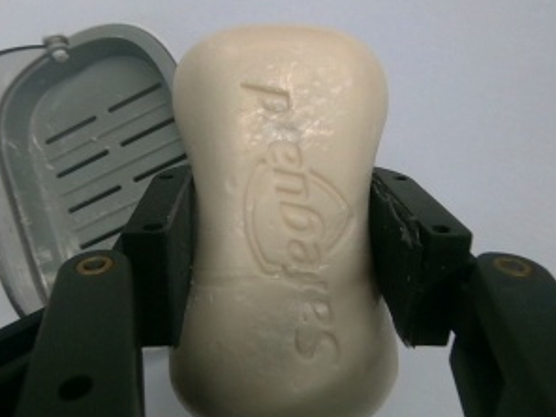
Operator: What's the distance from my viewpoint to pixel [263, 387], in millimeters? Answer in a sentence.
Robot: From where the picture was taken, pixel [263, 387] is about 71 mm away.
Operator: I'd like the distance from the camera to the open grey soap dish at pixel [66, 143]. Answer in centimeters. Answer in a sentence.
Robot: The range from the camera to the open grey soap dish at pixel [66, 143] is 16.4 cm.
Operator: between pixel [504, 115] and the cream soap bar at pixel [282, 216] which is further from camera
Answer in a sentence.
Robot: Seen from the camera, of pixel [504, 115] and the cream soap bar at pixel [282, 216] the further one is pixel [504, 115].
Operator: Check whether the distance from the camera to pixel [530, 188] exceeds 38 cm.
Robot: No.
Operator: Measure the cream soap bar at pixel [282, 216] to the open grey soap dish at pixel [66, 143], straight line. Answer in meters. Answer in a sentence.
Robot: The 3D distance between the cream soap bar at pixel [282, 216] and the open grey soap dish at pixel [66, 143] comes to 0.127 m.
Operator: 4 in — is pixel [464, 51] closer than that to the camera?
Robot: No.
